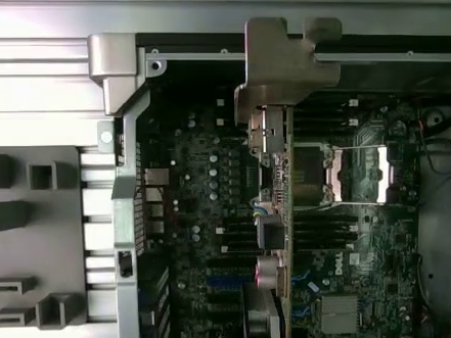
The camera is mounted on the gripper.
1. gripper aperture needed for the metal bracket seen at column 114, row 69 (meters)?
About 0.04 meters
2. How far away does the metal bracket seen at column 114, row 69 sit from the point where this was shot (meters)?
About 0.29 meters
